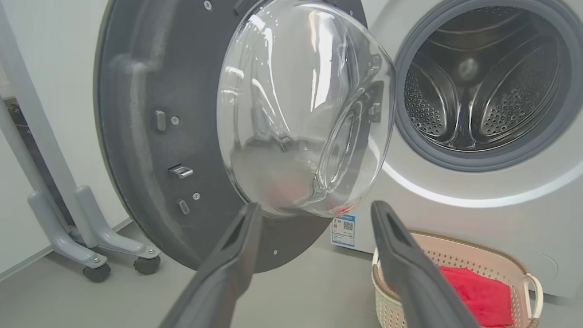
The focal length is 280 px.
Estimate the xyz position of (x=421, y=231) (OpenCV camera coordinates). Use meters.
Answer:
(0.275, 0.145, 0.578)

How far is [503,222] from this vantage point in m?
0.501

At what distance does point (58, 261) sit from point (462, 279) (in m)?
0.849

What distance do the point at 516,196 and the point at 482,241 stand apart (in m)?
0.116

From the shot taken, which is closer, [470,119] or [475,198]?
[475,198]

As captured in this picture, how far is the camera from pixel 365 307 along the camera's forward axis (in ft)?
1.825

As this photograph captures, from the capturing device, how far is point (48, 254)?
2.164 feet

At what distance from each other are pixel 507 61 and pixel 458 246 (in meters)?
0.479

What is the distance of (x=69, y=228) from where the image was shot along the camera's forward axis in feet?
2.240

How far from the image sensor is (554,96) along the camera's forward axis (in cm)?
42.1

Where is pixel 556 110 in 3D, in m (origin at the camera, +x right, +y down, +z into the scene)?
(0.424, -0.085, 0.408)

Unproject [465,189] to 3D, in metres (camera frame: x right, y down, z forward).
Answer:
(0.338, 0.051, 0.523)

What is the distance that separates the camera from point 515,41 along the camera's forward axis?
2.026ft

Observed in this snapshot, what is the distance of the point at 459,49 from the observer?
0.673 meters

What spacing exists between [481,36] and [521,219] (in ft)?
1.454

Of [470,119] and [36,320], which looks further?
[470,119]

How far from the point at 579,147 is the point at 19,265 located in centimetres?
110.8

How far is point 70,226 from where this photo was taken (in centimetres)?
68.2

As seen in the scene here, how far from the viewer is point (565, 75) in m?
0.389

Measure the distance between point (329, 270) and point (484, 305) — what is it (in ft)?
0.985

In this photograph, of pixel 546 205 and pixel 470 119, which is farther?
pixel 470 119
